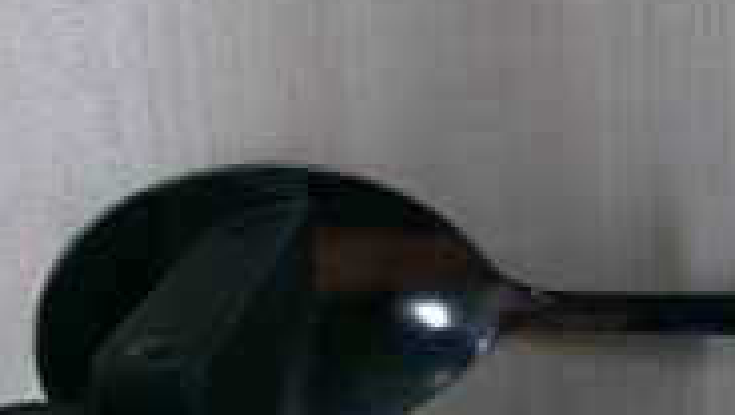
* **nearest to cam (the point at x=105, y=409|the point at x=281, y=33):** The point at x=105, y=409.
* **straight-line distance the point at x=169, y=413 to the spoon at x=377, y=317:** 1.5 inches.
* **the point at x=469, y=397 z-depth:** 4.4 inches.
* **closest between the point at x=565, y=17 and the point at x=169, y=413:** The point at x=169, y=413.
